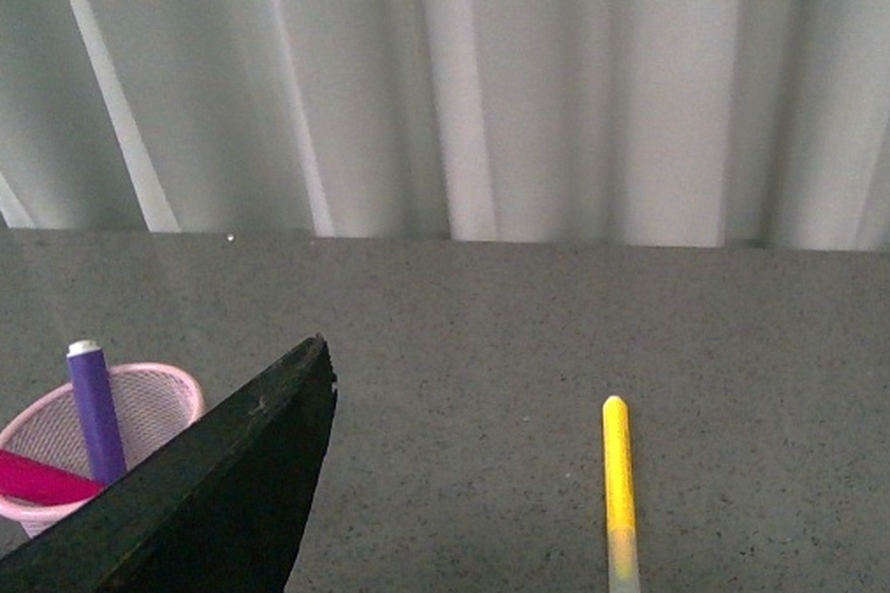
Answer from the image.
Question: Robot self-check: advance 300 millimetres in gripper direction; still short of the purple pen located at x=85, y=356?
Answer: No

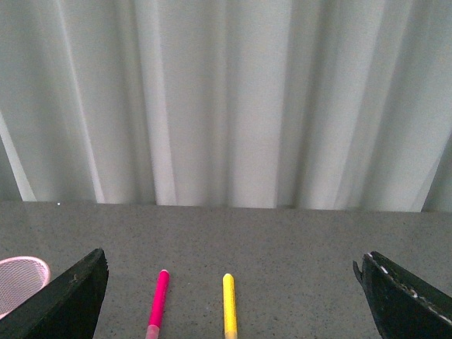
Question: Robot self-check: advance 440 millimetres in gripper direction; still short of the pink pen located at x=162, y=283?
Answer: No

